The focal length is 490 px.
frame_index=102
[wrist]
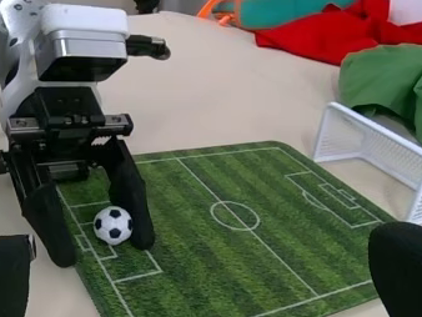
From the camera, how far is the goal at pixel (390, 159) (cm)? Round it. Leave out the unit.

44

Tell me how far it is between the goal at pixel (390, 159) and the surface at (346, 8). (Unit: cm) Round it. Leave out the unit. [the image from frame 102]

58

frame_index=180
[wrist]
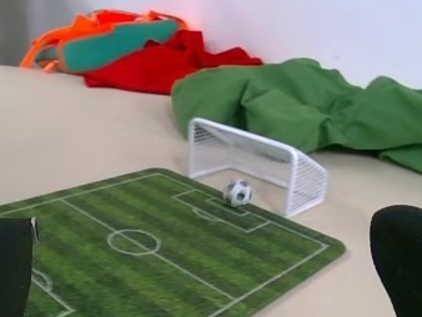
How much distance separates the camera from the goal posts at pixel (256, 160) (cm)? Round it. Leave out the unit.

45

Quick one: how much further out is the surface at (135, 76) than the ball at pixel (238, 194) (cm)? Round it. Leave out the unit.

44

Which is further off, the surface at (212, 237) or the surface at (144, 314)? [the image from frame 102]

surface at (212, 237)

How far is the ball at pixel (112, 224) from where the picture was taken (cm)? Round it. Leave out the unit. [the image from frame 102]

28

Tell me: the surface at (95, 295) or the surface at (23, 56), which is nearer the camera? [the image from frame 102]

surface at (95, 295)

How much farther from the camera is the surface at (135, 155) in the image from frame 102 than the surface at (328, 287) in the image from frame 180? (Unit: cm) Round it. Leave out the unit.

11

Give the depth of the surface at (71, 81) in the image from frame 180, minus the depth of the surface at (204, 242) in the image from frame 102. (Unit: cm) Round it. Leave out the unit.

56

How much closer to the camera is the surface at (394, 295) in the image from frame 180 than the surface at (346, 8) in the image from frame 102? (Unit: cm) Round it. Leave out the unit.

85

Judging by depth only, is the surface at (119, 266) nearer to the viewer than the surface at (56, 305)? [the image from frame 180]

No

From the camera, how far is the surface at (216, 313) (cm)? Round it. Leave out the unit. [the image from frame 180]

25

